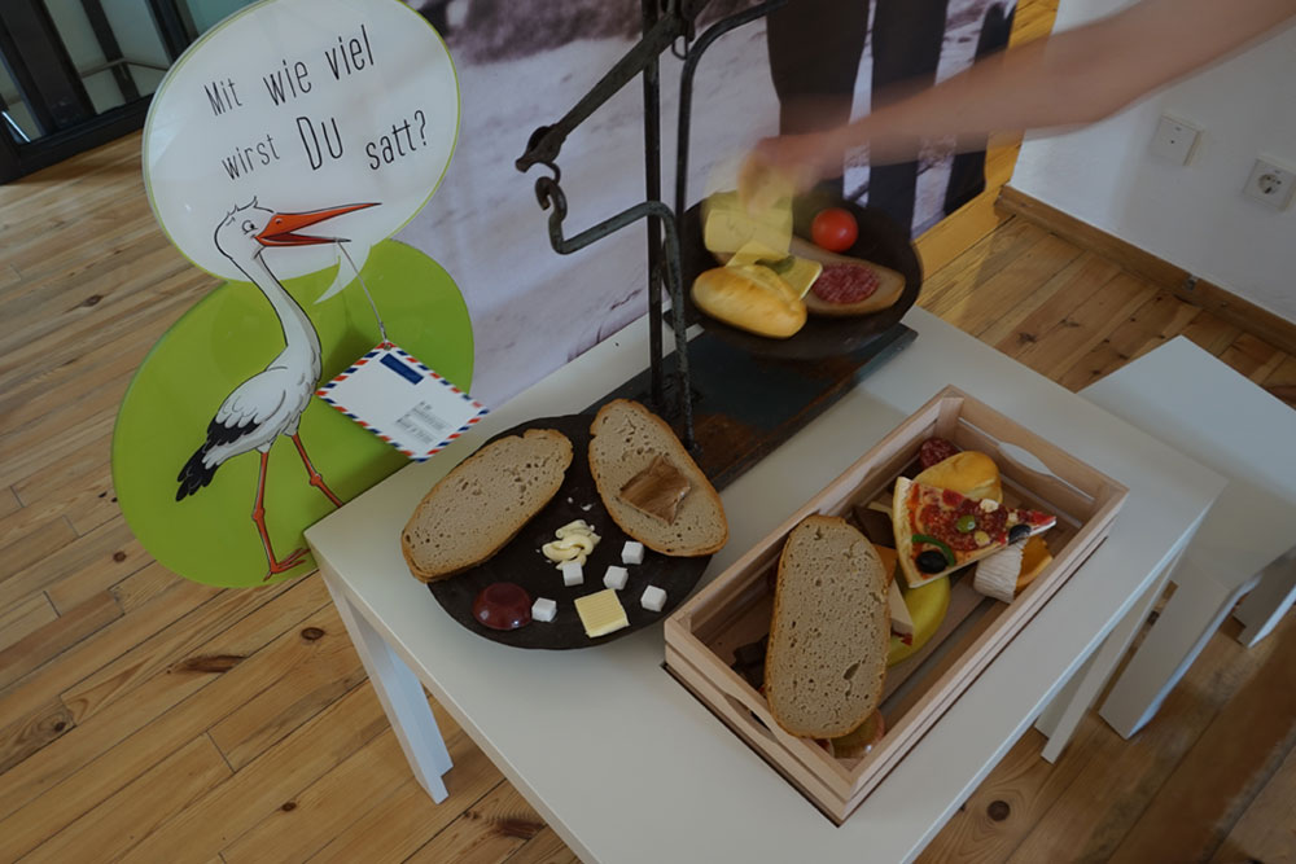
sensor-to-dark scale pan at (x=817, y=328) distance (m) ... 1.3
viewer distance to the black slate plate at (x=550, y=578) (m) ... 1.2
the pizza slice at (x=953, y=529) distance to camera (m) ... 1.2
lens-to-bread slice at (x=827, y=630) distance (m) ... 1.1
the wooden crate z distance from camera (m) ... 1.2
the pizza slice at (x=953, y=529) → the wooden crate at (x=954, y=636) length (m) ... 0.1
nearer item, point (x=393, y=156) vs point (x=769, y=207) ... point (x=393, y=156)
